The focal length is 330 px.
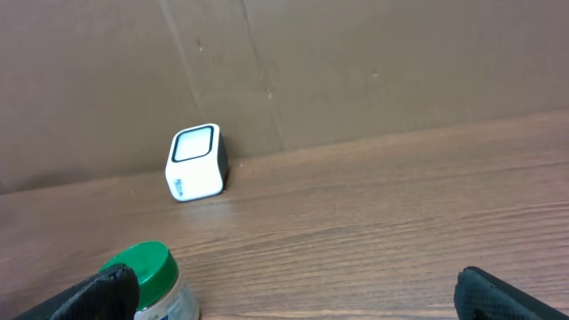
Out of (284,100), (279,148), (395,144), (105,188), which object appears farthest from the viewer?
(105,188)

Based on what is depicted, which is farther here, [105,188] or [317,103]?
[105,188]

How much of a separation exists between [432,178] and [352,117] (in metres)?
0.204

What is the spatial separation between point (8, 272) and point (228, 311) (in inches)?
15.48

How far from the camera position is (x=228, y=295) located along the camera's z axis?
0.349 metres

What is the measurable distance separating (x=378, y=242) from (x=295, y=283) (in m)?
0.101

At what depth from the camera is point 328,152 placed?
0.598m

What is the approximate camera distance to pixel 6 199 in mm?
809

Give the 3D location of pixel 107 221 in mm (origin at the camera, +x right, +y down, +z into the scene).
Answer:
(-301, 104, 576)

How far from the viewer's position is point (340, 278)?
330mm

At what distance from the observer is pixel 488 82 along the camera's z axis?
525 millimetres

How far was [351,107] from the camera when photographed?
591 millimetres

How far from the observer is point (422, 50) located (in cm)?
52.4

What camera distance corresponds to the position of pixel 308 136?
2.082ft

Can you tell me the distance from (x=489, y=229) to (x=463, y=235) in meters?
0.027

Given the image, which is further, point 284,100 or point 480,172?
point 284,100

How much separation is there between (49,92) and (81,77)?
0.094 m

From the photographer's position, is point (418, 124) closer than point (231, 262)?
No

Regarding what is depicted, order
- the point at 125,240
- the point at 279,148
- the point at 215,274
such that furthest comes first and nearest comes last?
1. the point at 279,148
2. the point at 125,240
3. the point at 215,274

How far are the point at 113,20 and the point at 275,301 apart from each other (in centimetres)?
56.3

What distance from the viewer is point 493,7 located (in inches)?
18.79

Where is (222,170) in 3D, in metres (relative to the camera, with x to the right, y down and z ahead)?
(-0.105, 0.018, 0.577)

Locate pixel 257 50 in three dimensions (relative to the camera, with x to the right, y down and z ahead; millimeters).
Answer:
(-45, -189, 578)
